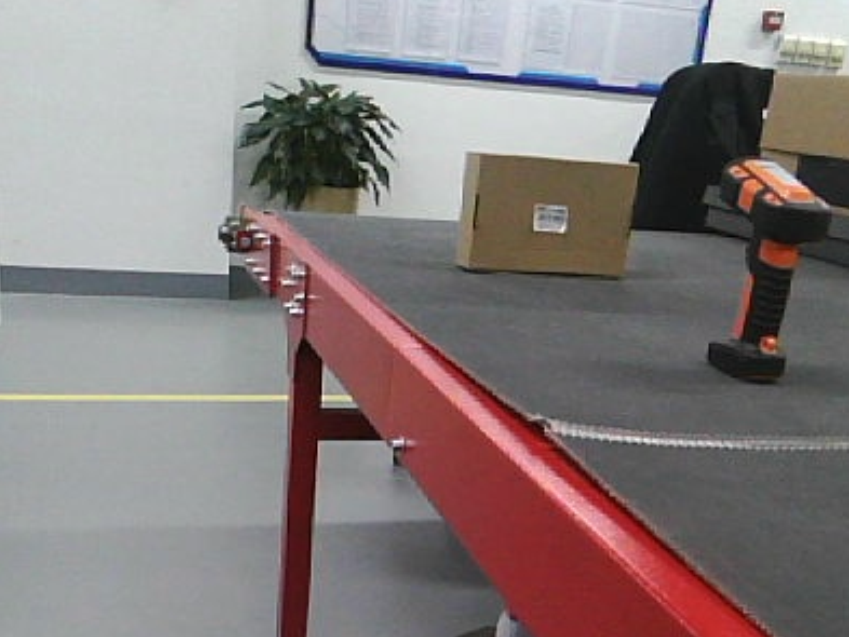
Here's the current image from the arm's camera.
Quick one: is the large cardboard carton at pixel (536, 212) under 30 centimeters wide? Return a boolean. true
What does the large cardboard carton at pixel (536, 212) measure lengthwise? 17.5 centimeters
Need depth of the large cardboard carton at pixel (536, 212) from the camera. 108.9 centimeters
